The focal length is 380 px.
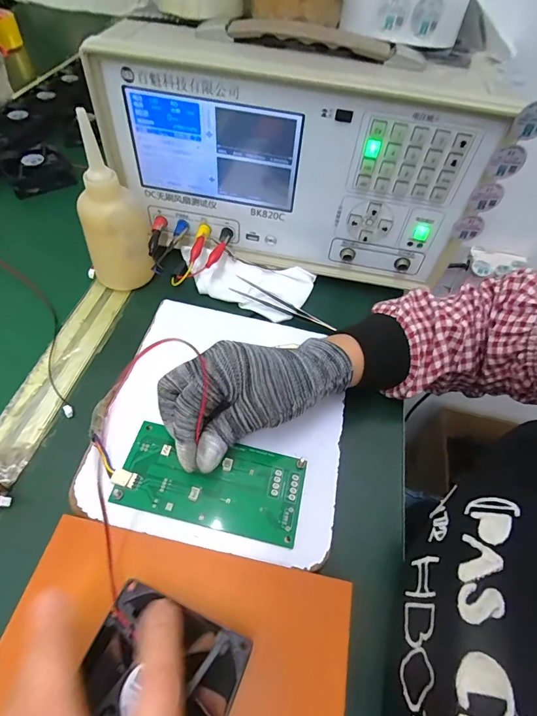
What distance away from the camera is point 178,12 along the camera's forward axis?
1.115ft

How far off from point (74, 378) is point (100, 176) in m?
0.182

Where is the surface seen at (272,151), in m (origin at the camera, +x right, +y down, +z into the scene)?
(0.004, -0.187, 0.346)

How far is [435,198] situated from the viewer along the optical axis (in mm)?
342

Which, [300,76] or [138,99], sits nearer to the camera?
[300,76]

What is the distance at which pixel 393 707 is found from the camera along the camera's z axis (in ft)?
0.686

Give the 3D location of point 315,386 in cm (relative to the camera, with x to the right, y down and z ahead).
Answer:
(3.4, 2.1, 27.9)

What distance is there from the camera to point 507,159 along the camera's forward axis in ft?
1.005

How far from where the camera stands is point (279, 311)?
40.6 cm

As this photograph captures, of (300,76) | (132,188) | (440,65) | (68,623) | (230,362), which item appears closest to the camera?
(68,623)

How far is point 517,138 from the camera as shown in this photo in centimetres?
29.4

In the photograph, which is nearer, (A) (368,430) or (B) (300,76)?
(B) (300,76)

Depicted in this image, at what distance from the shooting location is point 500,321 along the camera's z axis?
0.318 m

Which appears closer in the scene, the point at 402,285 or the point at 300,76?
the point at 300,76

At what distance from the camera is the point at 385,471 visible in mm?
353

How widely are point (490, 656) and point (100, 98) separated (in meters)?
0.468

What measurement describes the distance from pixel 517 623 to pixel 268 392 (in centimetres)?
17.4

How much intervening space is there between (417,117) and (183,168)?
0.700 feet

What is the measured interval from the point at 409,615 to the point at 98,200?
40.0cm

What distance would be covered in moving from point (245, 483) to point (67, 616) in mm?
136

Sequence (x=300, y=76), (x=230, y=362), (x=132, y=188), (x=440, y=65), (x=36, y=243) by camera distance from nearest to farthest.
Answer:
(x=230, y=362) < (x=300, y=76) < (x=440, y=65) < (x=132, y=188) < (x=36, y=243)

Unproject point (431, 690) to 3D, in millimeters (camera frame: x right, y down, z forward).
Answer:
(81, 165, 190)

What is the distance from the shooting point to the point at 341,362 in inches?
11.47
